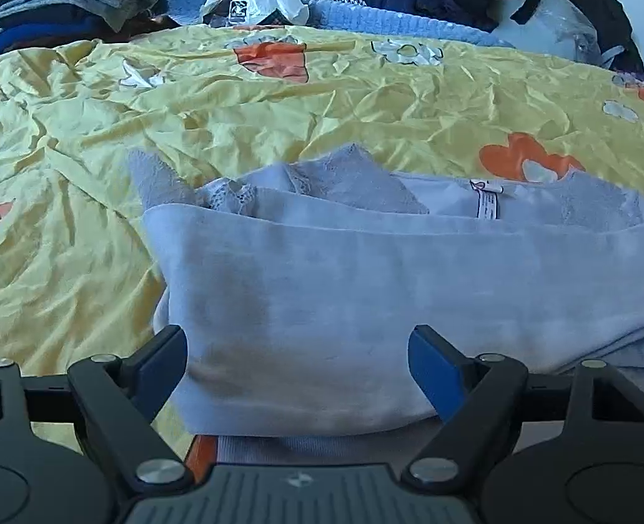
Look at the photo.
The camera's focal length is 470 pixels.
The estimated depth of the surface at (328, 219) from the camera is 257 millimeters.
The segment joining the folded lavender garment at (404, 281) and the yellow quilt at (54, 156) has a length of 267 millimeters.
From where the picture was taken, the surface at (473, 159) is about 340 millimeters away.
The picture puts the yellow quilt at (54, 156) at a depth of 303 millimeters.
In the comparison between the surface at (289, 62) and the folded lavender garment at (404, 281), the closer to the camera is the folded lavender garment at (404, 281).
